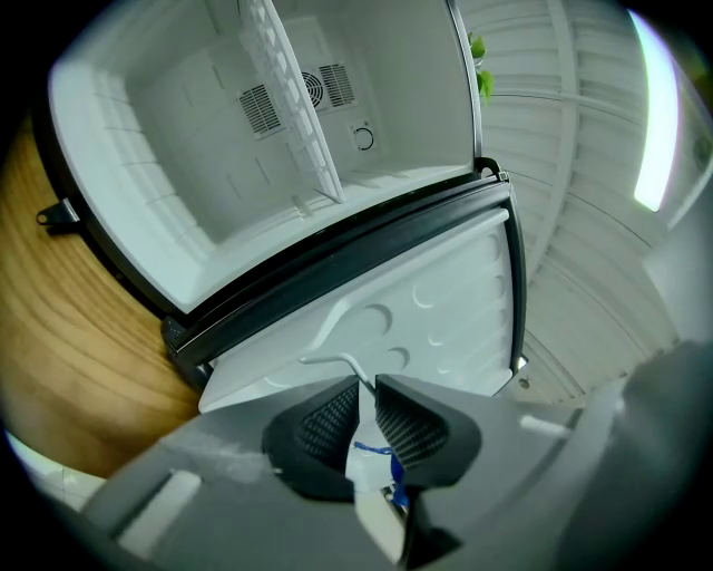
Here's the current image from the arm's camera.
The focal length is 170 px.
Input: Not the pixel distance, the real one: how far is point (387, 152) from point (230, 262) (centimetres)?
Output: 36.3 cm
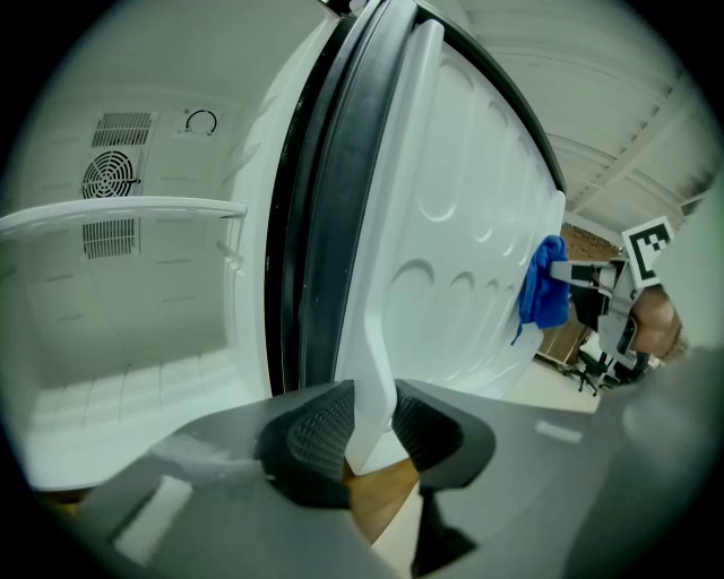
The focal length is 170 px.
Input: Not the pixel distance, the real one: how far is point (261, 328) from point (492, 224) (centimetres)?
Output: 22.2 cm
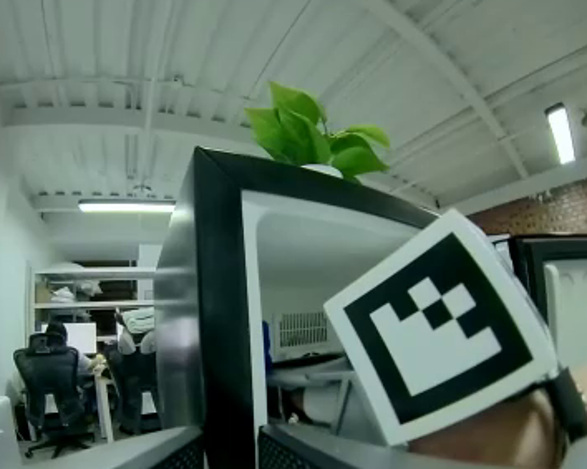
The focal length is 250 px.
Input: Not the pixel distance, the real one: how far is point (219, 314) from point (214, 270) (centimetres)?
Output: 1.8 cm
